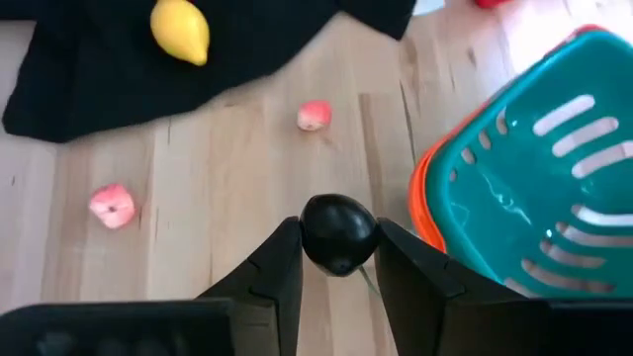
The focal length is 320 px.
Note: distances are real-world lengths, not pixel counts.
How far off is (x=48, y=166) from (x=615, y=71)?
0.45 meters

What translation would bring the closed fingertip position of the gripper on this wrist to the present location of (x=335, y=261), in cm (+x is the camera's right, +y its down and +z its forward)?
(-0.4, 0.8, -0.8)

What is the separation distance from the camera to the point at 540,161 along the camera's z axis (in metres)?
0.30

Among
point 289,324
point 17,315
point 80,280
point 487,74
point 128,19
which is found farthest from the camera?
point 487,74

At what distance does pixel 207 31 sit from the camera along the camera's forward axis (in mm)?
268

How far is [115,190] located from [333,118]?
18.2 centimetres

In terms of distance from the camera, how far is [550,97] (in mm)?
290

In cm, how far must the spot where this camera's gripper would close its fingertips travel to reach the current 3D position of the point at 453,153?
11.2

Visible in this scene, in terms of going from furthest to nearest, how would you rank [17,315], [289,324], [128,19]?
[128,19] > [289,324] > [17,315]

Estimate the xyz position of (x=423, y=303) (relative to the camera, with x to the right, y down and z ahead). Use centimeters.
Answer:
(2.4, 2.7, 6.9)

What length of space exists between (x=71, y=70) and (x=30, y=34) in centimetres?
6.0

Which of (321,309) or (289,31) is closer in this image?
(321,309)

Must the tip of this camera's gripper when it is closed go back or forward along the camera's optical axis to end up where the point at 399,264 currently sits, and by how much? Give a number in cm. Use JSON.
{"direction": "back", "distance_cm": 2.7}

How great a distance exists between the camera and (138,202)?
0.811 feet

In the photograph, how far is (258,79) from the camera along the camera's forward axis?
290mm

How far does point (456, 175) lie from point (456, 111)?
66mm

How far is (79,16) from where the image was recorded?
254 millimetres

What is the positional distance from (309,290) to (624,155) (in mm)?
297

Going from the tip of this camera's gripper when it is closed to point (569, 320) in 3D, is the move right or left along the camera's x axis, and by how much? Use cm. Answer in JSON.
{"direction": "right", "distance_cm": 1.8}

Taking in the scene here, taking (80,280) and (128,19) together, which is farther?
(128,19)

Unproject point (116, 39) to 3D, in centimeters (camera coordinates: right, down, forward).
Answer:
(-15.9, -11.2, 25.7)

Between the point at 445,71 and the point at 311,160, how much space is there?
0.17 m

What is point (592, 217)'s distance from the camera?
0.29 m

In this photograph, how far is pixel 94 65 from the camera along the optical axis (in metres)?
0.25

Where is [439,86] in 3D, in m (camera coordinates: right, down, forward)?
(0.124, -0.090, 0.316)

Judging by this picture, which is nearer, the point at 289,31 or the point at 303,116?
the point at 303,116

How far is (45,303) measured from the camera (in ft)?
0.72
